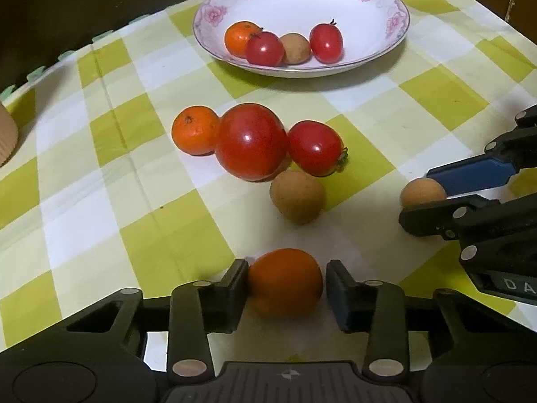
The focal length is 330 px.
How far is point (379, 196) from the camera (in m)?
0.19
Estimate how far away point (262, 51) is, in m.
0.22
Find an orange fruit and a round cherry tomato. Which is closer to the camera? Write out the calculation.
Orange fruit: at (284, 278), depth ~ 13.4 cm
Round cherry tomato: at (252, 145), depth ~ 17.5 cm
Depths: 13.4 < 17.5
Closer to the camera: orange fruit
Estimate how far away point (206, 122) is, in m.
0.20
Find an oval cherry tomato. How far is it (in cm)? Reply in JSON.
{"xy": [326, 38], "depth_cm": 22.9}
